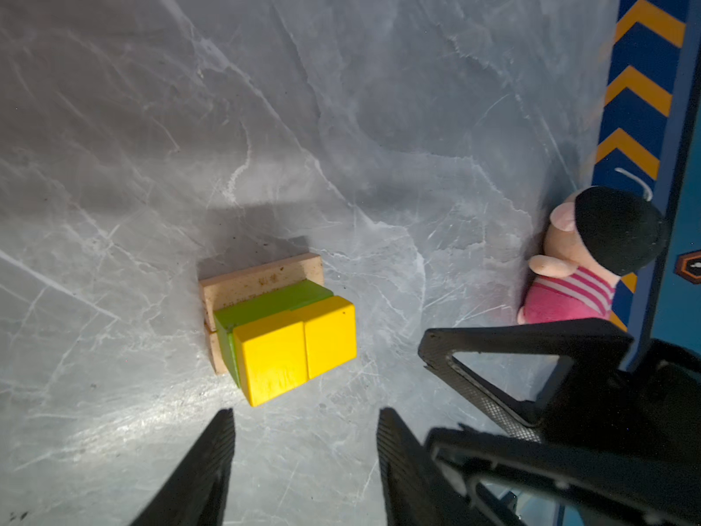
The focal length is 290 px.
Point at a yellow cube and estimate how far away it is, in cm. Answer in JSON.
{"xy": [327, 318], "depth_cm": 14.4}
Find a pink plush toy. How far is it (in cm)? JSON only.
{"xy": [605, 236], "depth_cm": 31.9}
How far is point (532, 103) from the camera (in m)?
0.318
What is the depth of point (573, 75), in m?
0.353
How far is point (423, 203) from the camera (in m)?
0.254
